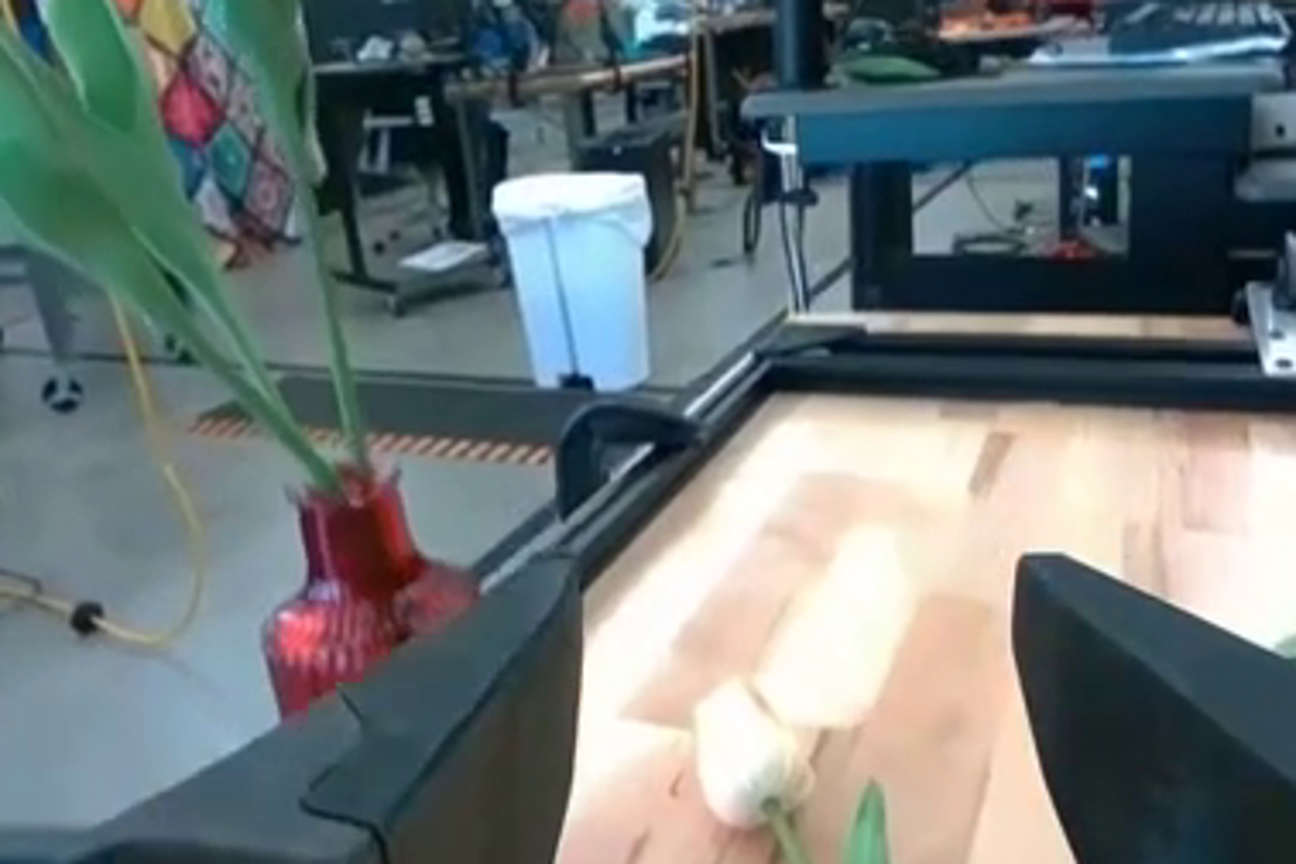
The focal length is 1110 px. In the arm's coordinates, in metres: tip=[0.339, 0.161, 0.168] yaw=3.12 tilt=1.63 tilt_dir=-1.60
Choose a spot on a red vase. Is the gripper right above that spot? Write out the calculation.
Red vase: pixel (358, 591)
Where the gripper would land: below the image
Gap right in the image ≈ -0.108 m
Gap up in the image ≈ 0.163 m
Image right, in the arm's axes = (cos(yaw), sin(yaw)) = (cos(3.12), sin(3.12)) = (-1.000, 0.022)
Image up, in the arm's axes = (-sin(yaw), cos(yaw)) = (-0.022, -1.000)
Move = gap right × image right + gap up × image up = -0.108 × (-1.000, 0.022) + 0.163 × (-0.022, -1.000) = (0.104, -0.165) m
Goal = tip + move = (0.339, 0.161) + (0.104, -0.165) = (0.443, -0.004) m
Length of the move = √(0.104² + (-0.165)²) = 0.195 m
Lined up (within 0.02 m)? 0.195 ≥ 0.02, so no
